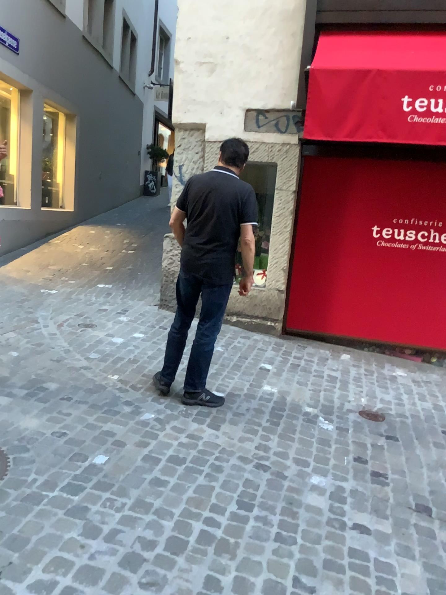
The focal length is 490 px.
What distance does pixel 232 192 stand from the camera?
2912 millimetres

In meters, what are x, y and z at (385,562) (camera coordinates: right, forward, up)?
(0.65, 1.97, -1.08)

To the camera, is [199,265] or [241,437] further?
[199,265]

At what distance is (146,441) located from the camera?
2639mm

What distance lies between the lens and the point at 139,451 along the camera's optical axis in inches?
99.6

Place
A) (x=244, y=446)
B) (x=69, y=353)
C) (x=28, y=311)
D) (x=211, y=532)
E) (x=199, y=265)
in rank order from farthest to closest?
1. (x=28, y=311)
2. (x=69, y=353)
3. (x=199, y=265)
4. (x=244, y=446)
5. (x=211, y=532)

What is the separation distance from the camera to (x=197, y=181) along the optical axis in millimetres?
2977

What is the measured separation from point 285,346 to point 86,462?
109 inches

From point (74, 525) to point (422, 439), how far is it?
2270 millimetres

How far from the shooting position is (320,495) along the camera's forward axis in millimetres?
2393

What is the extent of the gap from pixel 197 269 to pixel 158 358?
1.19 m

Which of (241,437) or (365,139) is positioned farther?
(365,139)

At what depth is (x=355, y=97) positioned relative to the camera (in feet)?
12.9

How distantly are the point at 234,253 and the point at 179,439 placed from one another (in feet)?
3.73

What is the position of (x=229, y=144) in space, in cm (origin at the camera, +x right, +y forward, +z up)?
(5, 297, 88)

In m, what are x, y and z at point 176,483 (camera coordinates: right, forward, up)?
(-0.21, 2.29, -0.89)

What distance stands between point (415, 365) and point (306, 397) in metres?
1.75

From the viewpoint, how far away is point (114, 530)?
1893mm

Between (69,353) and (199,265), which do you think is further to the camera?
(69,353)

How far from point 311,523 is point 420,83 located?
3.33 meters

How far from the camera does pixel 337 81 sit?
396 cm

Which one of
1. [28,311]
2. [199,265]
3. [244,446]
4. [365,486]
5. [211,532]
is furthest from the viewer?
[28,311]

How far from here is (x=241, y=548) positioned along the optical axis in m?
1.90
